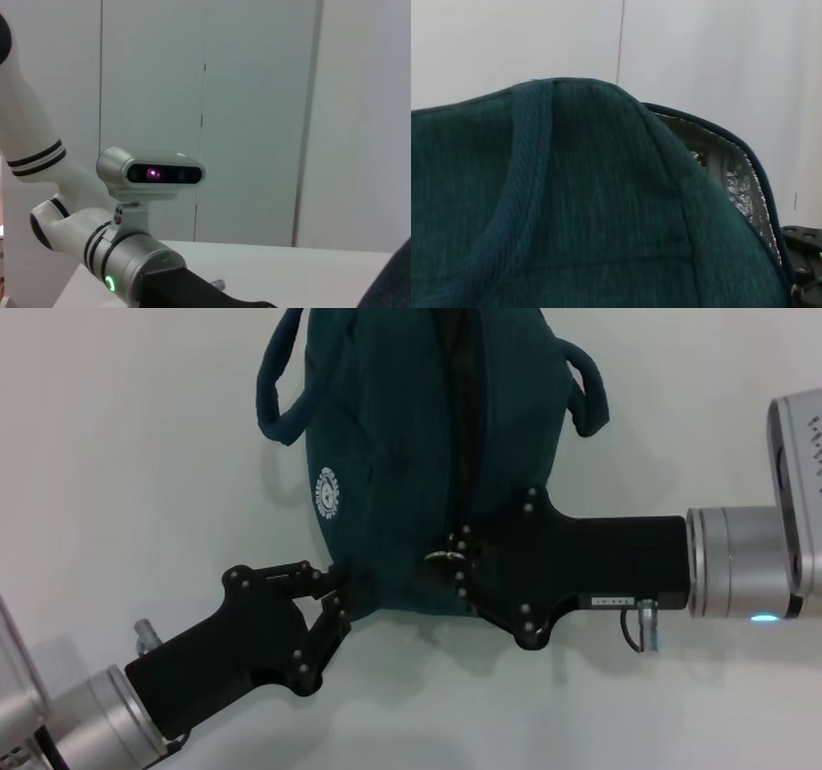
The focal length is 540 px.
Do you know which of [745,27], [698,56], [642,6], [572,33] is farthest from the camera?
[745,27]

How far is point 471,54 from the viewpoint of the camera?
0.53 meters

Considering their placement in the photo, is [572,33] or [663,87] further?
[663,87]

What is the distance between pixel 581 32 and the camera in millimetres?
659

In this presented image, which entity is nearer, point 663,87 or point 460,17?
point 460,17

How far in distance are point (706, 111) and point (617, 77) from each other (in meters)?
0.26

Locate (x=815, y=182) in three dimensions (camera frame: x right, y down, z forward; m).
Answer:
(0.504, 0.074, 1.416)

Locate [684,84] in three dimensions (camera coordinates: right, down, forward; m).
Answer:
(0.104, -0.108, 0.857)

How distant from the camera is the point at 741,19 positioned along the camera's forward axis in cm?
100.1

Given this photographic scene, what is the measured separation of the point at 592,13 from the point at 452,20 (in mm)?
209

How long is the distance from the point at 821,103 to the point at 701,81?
62.5 centimetres

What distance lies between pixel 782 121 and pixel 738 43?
0.28 metres

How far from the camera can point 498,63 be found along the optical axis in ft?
1.83

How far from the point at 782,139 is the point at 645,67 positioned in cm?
55.1

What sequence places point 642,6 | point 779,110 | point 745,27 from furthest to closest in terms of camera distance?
1. point 779,110
2. point 745,27
3. point 642,6

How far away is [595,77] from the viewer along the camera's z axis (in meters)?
0.69

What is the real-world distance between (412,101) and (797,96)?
98.2 cm

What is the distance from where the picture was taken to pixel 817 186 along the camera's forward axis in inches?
56.39

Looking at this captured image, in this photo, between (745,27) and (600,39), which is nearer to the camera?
(600,39)

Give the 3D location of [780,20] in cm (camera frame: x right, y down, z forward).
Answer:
(33.3, -27.3, 115.0)

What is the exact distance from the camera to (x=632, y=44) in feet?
2.43

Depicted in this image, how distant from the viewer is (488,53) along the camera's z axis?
1.798 ft

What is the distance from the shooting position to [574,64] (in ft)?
2.14
